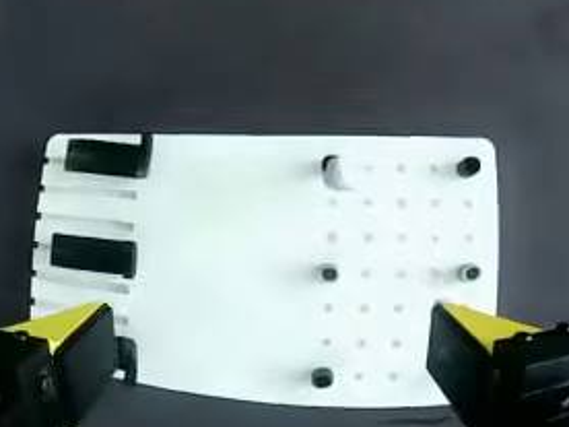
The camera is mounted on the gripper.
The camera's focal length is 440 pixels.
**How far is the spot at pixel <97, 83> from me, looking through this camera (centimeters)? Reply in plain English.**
Somewhere near 28.4 cm.

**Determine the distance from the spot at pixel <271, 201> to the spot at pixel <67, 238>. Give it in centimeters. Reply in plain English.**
Looks like 12.6 cm.

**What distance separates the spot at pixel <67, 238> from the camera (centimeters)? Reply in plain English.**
24.1 cm.

